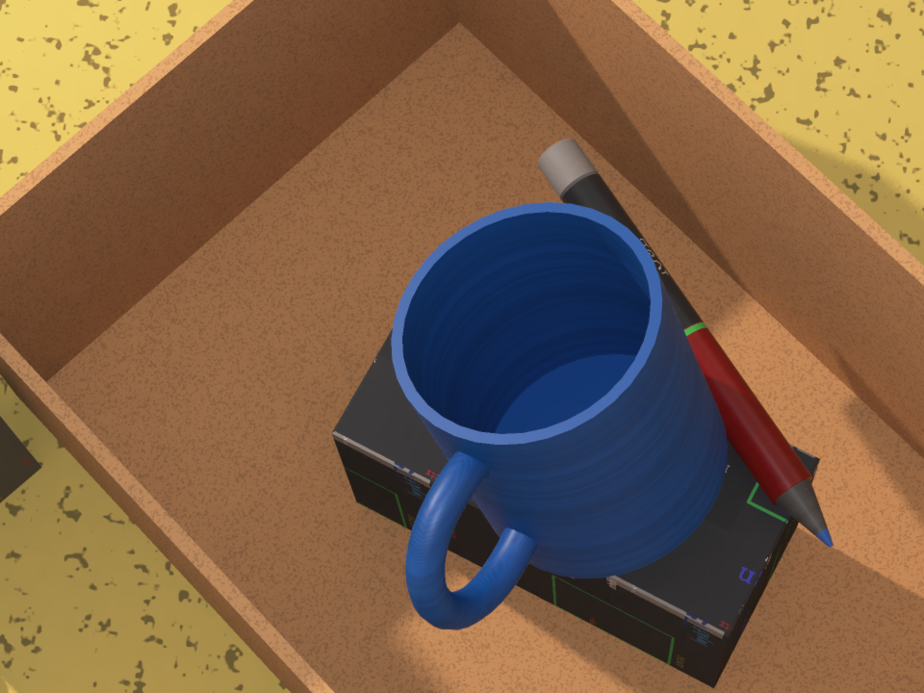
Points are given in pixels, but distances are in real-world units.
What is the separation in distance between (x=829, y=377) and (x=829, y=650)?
0.089 m

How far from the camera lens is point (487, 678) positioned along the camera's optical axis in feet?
2.382

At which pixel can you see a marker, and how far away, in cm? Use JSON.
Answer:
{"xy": [716, 369], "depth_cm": 65.8}

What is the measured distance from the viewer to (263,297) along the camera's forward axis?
770 mm

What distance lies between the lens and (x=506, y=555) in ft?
2.032

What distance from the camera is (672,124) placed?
27.69 inches

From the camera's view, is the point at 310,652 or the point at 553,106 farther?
the point at 553,106

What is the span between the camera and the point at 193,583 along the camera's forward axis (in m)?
0.719

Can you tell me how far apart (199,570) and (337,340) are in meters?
0.158

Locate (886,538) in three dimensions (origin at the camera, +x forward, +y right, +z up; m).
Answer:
(0.734, 0.134, -0.060)

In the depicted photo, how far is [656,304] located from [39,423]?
26.4cm

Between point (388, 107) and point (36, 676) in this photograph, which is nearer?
point (36, 676)

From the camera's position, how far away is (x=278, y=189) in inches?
30.81

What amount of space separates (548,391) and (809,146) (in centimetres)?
16.8

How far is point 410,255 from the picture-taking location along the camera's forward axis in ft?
2.534

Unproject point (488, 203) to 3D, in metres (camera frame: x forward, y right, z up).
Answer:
(0.777, 0.009, 0.048)

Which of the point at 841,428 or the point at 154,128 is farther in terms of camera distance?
the point at 841,428

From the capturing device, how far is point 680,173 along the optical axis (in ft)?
2.396
